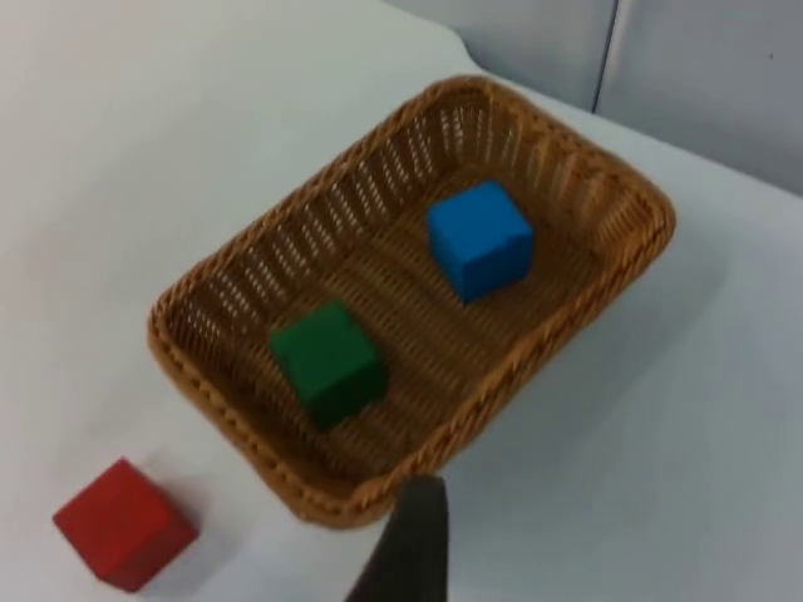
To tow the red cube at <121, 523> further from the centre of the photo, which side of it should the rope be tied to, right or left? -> Left.
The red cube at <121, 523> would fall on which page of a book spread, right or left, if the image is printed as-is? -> Left.
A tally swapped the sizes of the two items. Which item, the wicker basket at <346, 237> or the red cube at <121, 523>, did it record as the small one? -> The wicker basket.
